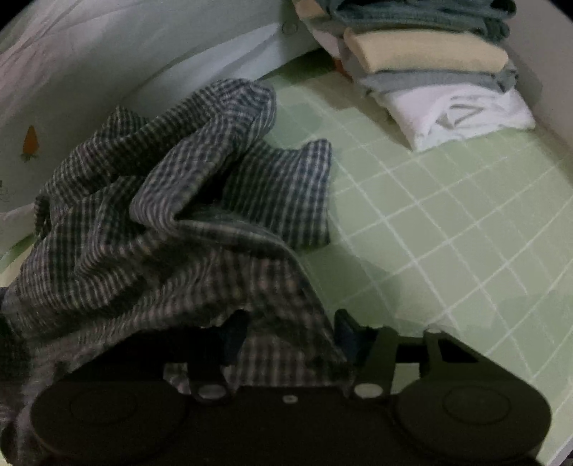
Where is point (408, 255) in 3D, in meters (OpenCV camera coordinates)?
(0.100, 0.006, 0.216)

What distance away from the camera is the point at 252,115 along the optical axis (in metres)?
0.265

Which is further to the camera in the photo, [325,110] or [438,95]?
[325,110]

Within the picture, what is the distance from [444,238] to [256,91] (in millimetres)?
256

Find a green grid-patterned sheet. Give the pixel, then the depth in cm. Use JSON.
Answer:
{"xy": [447, 222], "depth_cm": 22.3}

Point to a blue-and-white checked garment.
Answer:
(161, 200)

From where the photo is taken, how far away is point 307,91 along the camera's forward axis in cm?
38.0

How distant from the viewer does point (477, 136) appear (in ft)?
0.831

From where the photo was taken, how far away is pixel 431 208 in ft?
0.770

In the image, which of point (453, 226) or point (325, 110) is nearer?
point (453, 226)

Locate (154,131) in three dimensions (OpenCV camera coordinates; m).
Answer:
(-0.162, -0.136, 0.259)

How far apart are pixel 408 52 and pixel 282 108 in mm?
228

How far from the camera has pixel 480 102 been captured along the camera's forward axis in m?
0.207

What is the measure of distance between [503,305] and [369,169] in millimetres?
196

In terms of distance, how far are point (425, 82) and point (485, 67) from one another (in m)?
0.076

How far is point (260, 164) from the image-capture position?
0.261 metres

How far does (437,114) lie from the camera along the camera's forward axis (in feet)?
0.714

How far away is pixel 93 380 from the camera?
49 millimetres
